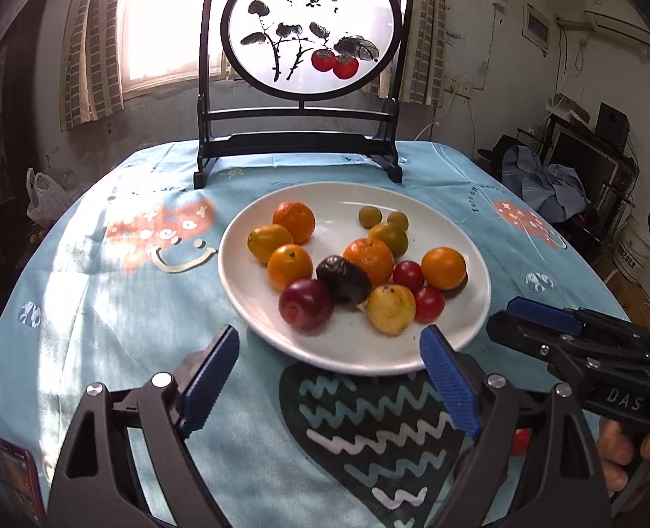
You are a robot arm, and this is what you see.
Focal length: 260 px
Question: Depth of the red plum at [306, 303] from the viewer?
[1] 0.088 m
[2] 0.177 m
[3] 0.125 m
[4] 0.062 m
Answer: [2] 0.177 m

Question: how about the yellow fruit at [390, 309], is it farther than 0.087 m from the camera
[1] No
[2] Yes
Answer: [2] Yes

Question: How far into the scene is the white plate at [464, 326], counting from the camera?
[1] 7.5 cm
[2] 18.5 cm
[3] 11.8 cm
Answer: [2] 18.5 cm

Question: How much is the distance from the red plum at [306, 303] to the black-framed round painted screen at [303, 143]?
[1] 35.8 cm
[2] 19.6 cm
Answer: [1] 35.8 cm

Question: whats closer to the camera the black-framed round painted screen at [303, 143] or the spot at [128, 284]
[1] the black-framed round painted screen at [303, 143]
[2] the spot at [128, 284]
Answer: [2] the spot at [128, 284]

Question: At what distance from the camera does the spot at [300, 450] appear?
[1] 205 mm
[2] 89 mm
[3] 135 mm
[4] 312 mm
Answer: [3] 135 mm

